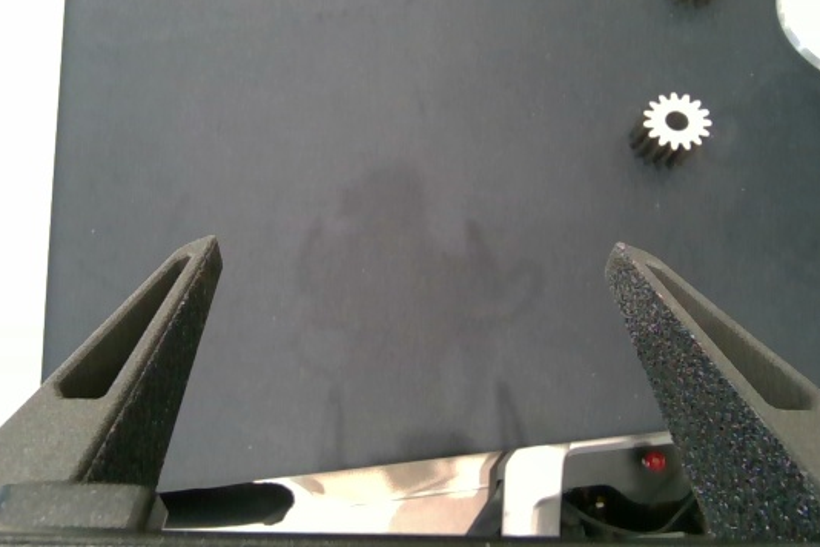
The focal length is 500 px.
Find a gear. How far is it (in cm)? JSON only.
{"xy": [671, 129], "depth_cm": 32.5}
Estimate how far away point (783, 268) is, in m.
0.318
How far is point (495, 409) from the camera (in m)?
0.314
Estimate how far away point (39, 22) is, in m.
0.428
